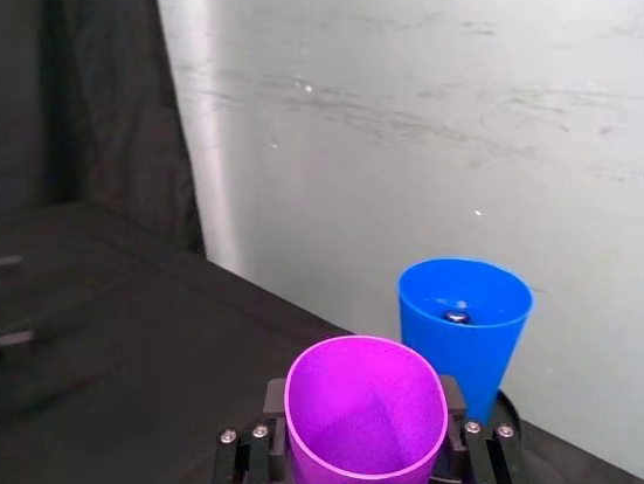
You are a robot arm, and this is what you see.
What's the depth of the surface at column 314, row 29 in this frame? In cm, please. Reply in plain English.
Looking through the camera, the surface at column 314, row 29 is about 72.0 centimetres away.
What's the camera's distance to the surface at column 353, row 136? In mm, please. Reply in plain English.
Looking through the camera, the surface at column 353, row 136 is about 741 millimetres away.
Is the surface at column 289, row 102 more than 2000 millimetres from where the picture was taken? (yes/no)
No
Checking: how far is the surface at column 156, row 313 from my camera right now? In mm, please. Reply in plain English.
The camera is separated from the surface at column 156, row 313 by 501 millimetres.
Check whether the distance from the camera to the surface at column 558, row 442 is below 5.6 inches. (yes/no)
No
